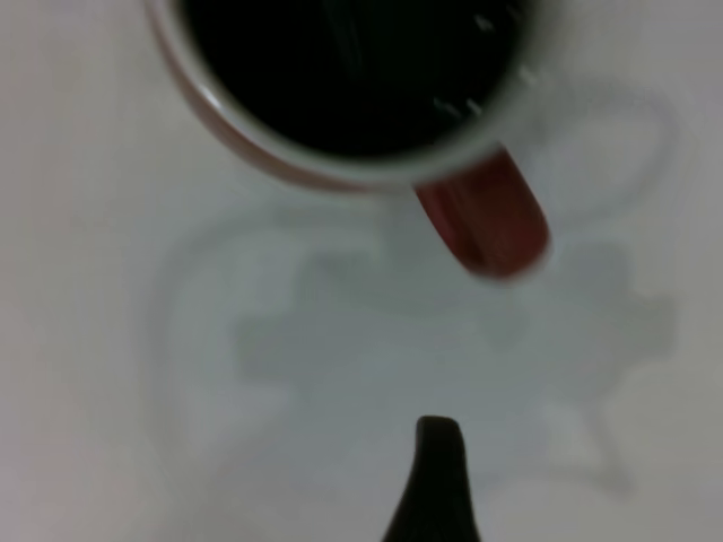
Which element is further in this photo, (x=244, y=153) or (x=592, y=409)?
(x=592, y=409)

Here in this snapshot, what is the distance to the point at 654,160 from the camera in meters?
0.25

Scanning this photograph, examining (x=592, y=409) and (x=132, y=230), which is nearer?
(x=132, y=230)

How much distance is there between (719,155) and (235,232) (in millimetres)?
178

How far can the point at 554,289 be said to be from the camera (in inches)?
10.15

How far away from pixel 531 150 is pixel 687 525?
174 millimetres

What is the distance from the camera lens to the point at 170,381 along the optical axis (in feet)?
0.80

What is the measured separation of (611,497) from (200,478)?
16.4cm

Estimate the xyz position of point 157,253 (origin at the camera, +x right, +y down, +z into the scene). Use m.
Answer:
(-0.067, -0.008, 0.234)

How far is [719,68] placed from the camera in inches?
9.76

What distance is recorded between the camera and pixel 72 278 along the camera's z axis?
232 millimetres

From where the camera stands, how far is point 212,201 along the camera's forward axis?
0.23m

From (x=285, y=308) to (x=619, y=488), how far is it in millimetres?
156

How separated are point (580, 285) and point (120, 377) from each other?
170 millimetres

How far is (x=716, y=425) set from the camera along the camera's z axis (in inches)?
11.07

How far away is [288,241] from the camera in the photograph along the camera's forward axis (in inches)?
9.42

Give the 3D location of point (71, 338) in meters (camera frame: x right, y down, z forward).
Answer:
(-0.096, 0.021, 0.236)

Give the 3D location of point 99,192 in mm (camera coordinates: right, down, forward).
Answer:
(-84, -28, 227)

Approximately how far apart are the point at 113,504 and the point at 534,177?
19.2 centimetres

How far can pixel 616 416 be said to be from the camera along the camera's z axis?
0.27m
